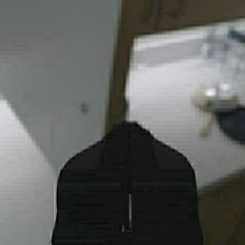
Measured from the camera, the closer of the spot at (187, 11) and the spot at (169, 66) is the spot at (187, 11).
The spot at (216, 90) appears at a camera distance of 105.9 centimeters.
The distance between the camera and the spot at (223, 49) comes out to 125.8 centimeters.
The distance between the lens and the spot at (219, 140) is 95.3 centimeters.
